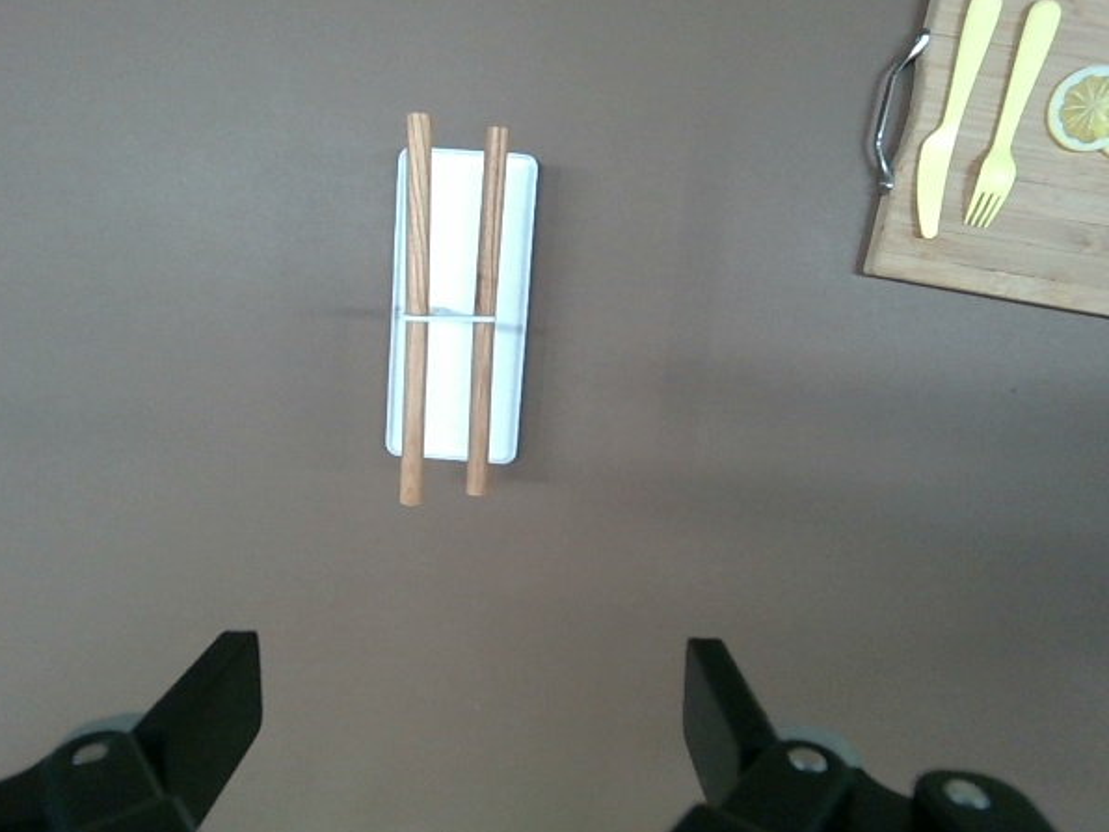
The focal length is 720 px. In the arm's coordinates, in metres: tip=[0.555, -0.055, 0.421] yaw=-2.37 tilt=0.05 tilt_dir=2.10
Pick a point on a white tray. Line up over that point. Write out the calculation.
White tray: at (458, 170)
Going straight down, the gripper lands at: (513, 413)
Offset right in the picture ~ -0.037 m
Offset up in the picture ~ 0.187 m
Picture right, in the arm's axes = (cos(yaw), sin(yaw)) = (cos(-2.37), sin(-2.37)) = (-0.717, -0.697)
Picture up, in the arm's axes = (-sin(yaw), cos(yaw)) = (0.697, -0.717)
Move = offset right * picture right + offset up * picture up = -0.037 * (-0.717, -0.697) + 0.187 * (0.697, -0.717) = (0.157, -0.108) m
Target = tip + move = (0.555, -0.055) + (0.157, -0.108) = (0.712, -0.163) m
Distance to move = sqrt(0.157**2 + (-0.108)**2) = 0.191 m
Lined up to begin with (within 0.02 m)? 0.191 >= 0.02, so no
